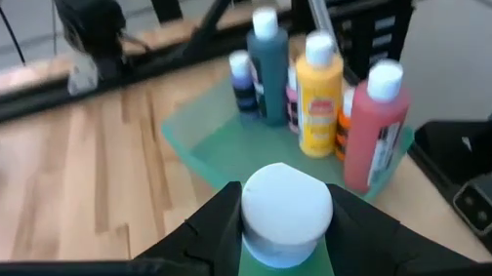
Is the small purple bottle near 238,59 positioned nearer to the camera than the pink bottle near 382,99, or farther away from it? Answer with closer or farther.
farther
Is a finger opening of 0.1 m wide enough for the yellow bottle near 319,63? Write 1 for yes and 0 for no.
1
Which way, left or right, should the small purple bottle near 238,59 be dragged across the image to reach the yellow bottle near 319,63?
right
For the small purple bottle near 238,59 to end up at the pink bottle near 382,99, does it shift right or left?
right
